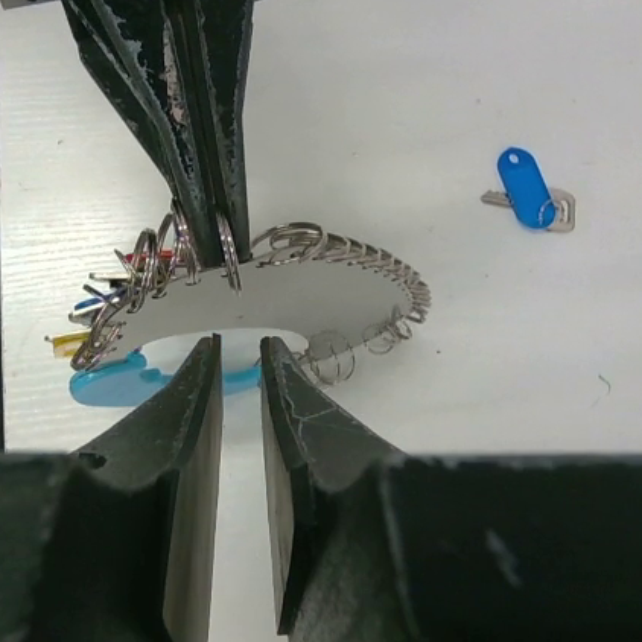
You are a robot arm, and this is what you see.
Prompt: Is the blue tag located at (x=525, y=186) at a distance of at most 15 cm from the gripper's fingertips, in a straight line? (yes/no)
Response: no

Prompt: Hey, is the silver key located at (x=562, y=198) off to the left of your fingertips? (yes/no)
Response: no

